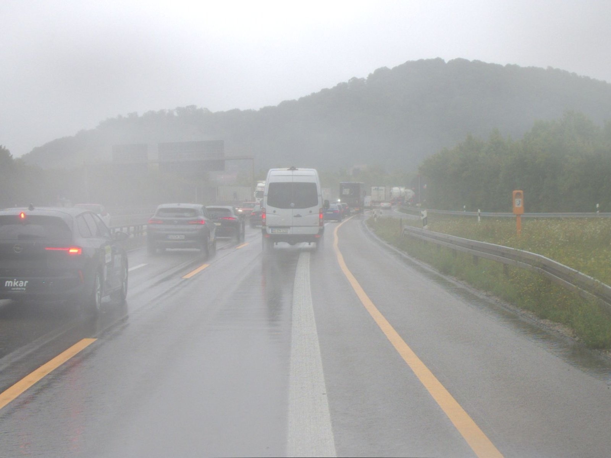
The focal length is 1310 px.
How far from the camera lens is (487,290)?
78.6ft

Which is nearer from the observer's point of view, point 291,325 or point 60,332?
point 60,332

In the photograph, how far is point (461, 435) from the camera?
8649 mm

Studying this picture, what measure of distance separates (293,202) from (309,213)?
59 cm

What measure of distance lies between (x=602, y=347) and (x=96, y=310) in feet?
20.3

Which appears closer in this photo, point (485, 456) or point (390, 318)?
point (485, 456)

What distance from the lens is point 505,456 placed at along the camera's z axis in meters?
7.90

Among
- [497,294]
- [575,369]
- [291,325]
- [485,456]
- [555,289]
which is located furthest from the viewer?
[291,325]

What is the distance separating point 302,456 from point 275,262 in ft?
107

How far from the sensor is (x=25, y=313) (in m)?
16.3

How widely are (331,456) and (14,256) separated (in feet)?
30.2

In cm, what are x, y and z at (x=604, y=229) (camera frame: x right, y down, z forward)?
(1015, 1, 4431)

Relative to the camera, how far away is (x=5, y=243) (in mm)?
16126

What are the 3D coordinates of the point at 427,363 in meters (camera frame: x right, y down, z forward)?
(1.15, 1.27, 12.42)

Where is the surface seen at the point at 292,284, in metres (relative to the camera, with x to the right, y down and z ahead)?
(-0.39, 1.69, 40.26)

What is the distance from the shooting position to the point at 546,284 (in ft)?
60.5

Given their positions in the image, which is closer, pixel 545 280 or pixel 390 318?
pixel 390 318

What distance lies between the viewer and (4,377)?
16.2 m

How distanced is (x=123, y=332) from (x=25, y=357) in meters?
1.25

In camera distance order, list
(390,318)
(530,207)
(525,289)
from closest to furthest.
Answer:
1. (390,318)
2. (525,289)
3. (530,207)

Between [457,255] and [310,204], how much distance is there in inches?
434

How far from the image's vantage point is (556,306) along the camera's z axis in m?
18.3

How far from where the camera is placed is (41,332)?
633 inches
